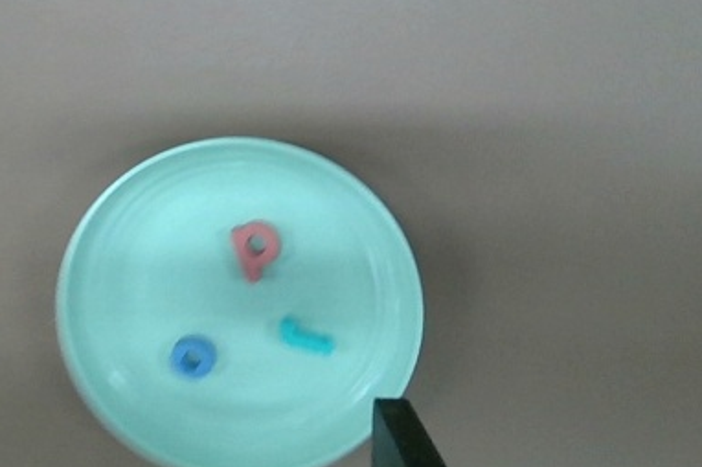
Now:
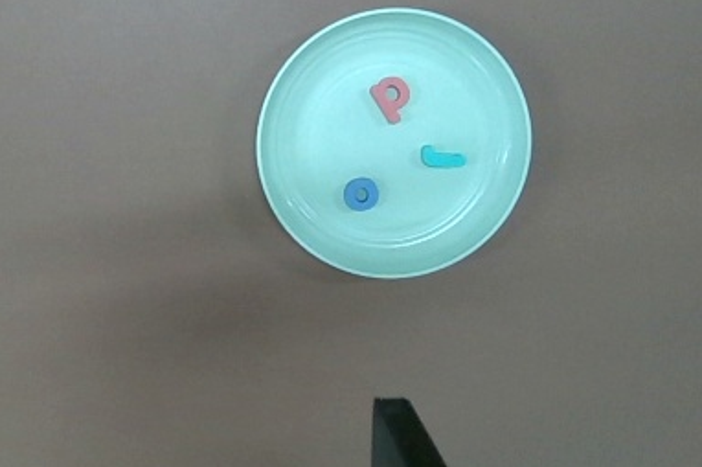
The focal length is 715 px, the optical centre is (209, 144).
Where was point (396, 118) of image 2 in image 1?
[257, 273]
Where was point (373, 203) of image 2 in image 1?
[206, 372]
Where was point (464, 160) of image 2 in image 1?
[333, 345]
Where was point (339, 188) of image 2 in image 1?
[165, 344]
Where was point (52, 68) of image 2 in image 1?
out of view
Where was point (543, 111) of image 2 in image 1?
[449, 305]
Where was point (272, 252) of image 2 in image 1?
[70, 399]
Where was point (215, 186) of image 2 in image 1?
[13, 303]
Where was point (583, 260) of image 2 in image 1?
out of view
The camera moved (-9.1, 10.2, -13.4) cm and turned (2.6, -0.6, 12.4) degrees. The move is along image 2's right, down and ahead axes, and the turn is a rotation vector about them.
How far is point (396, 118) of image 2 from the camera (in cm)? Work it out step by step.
In image 1: (257, 273)
Lens distortion: small
Without the rotation = (257, 273) rotated by (-2.6, 0.6, -12.4) degrees = (295, 292)
Disparity in y = 292 - 118 = 174 px
Pixels from centre = 292 - 144 = 148 px
Depth = (focal length * move down - pixels from centre * move ahead) / disparity = (715 * 10.2 - 148 * (-13.4)) / 174 = (7293 - (-1983.2)) / 174 = 9276.2 / 174 = 53.3 cm
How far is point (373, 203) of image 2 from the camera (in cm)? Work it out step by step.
In image 1: (206, 372)
Lens distortion: small
Without the rotation = (206, 372) rotated by (-2.6, 0.6, -12.4) degrees = (267, 403)
Disparity in y = 403 - 203 = 200 px
Pixels from centre = 403 - 144 = 259 px
Depth = (focal length * move down - pixels from centre * move ahead) / disparity = (715 * 10.2 - 259 * (-13.4)) / 200 = (7293 - (-3470.6)) / 200 = 10763.6 / 200 = 53.8 cm
